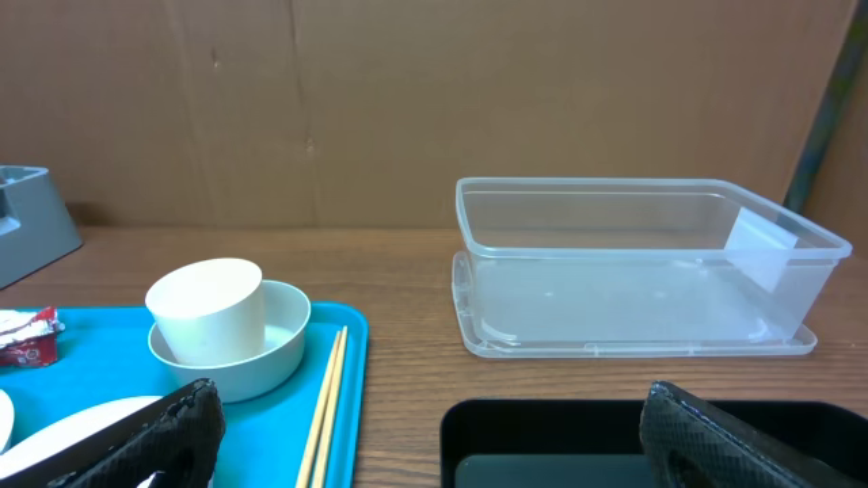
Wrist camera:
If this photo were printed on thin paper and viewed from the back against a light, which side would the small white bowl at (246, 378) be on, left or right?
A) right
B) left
A
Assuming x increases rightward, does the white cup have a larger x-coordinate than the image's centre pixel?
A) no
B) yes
A
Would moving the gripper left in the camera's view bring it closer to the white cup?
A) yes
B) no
A
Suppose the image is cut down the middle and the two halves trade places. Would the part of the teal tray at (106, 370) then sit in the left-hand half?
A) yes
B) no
B
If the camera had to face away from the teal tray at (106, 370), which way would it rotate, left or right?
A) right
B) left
A
